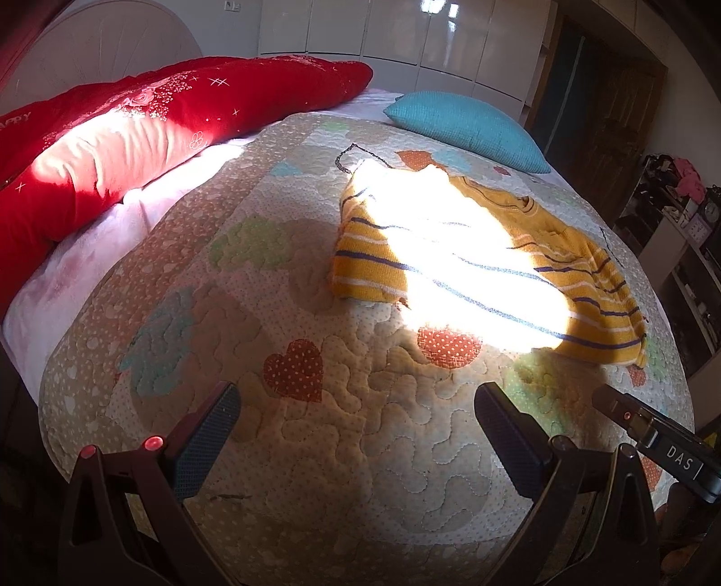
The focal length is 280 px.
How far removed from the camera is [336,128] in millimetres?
511

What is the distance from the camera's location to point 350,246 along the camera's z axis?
0.715 feet

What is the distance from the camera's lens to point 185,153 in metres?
0.35

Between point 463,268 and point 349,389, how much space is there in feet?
0.43

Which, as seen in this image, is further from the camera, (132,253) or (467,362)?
(132,253)

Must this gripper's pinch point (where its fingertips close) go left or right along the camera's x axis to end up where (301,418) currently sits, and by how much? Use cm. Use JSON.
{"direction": "left", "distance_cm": 3.4}

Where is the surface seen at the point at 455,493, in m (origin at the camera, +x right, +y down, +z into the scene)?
(0.060, 0.118, 0.134)

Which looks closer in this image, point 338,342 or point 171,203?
point 338,342

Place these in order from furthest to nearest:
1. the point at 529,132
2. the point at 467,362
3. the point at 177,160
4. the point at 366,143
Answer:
the point at 529,132, the point at 366,143, the point at 177,160, the point at 467,362

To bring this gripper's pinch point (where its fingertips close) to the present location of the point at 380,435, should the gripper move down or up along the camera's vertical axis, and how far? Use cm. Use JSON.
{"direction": "down", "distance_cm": 4.7}

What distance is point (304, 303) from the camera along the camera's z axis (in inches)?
8.55

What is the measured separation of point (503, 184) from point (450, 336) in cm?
43.3

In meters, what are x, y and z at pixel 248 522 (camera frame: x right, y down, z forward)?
(-0.061, 0.124, 0.110)

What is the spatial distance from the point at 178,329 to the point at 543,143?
11.622 feet

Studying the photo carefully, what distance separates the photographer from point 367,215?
24.2cm

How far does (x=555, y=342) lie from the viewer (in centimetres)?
19.4

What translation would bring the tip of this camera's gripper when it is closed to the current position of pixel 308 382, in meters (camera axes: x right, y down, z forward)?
(-0.031, 0.017, 0.041)

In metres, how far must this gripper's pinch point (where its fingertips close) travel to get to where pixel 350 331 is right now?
0.08

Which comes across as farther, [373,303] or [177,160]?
[177,160]

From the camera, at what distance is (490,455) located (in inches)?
5.93

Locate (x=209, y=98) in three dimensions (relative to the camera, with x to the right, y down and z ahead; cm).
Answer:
(-25.5, -35.0, 32.9)

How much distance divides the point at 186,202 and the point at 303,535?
0.37 metres

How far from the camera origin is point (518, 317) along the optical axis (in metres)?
0.20

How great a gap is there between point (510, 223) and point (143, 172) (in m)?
0.55

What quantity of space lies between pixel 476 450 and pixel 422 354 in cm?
8.1

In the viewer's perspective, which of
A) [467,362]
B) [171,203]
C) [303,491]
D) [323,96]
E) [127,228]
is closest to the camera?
[303,491]

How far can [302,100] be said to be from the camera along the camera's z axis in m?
0.56
